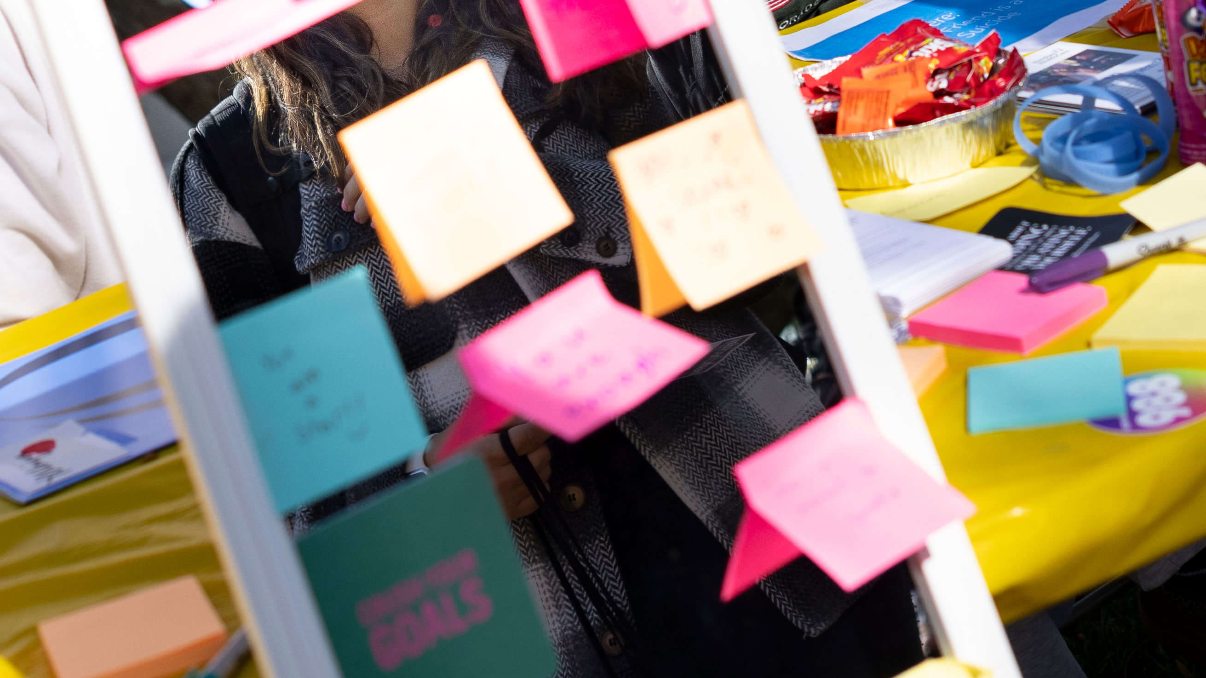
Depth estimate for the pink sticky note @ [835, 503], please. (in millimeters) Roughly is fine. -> 871
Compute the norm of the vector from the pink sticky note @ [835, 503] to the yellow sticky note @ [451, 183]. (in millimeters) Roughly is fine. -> 200
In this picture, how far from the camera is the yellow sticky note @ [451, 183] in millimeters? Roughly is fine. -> 828
